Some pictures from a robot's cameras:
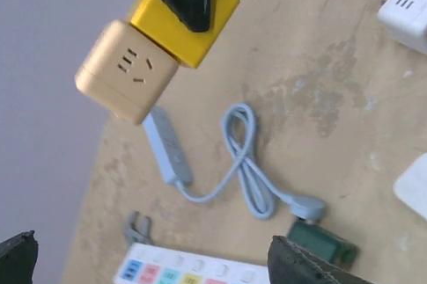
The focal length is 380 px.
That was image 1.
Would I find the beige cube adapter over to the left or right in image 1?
left
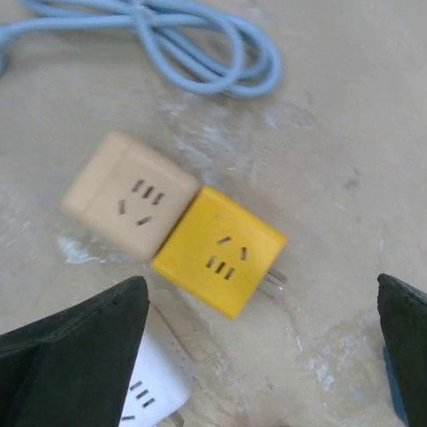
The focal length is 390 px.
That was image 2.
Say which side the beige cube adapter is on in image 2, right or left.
left
